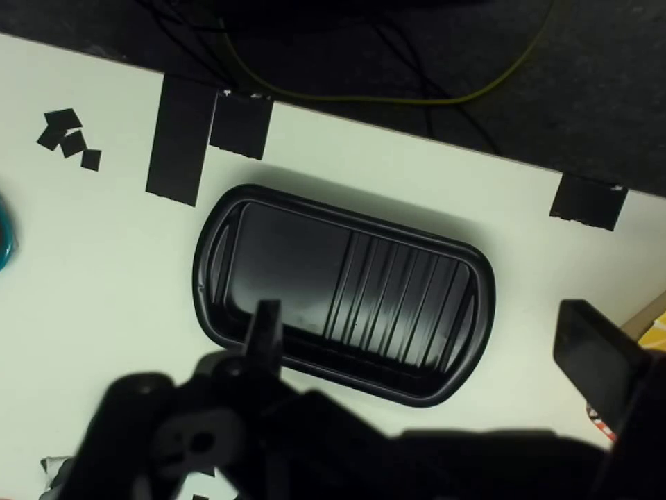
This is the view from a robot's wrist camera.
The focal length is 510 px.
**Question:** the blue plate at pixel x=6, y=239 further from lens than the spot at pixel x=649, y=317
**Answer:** yes

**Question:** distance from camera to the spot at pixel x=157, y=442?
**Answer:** 9.2 cm

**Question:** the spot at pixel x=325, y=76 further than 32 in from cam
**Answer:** yes

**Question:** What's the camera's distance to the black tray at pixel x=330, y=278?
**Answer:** 45.4 cm

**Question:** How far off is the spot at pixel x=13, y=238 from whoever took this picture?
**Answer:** 49.7 cm

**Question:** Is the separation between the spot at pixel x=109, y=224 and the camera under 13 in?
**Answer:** no

